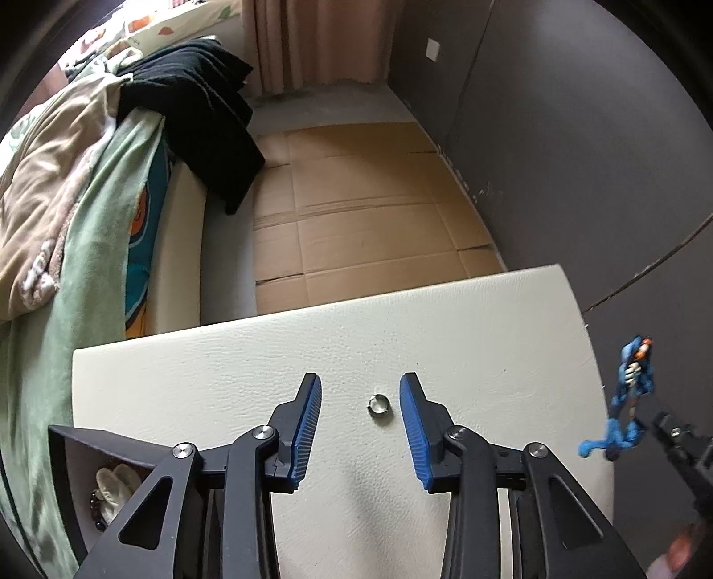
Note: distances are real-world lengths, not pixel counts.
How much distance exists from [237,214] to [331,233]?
304 millimetres

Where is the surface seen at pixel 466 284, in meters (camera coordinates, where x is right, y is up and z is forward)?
(0.076, 0.018, 0.182)

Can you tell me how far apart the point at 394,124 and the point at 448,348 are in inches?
44.75

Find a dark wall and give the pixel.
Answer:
(579,133)

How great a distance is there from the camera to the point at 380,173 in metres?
0.825

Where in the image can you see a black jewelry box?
[75,472]

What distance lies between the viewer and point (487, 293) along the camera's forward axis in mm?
180

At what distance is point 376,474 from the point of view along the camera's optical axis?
137 mm

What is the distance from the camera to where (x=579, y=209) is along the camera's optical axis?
1.354 feet

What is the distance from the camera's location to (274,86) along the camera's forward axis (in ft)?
3.020

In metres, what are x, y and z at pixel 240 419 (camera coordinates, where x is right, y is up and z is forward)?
(-0.070, -0.065, 0.143)

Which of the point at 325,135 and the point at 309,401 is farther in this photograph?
the point at 325,135

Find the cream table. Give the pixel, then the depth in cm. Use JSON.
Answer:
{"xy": [468, 338], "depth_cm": 16.9}

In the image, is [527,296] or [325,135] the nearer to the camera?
[527,296]

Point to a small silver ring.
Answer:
(379, 404)

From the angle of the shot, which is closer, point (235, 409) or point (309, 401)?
point (309, 401)

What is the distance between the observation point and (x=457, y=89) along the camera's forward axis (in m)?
0.653

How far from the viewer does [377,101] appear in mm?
1033

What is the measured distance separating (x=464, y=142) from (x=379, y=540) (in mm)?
989

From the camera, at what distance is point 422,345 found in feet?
0.543
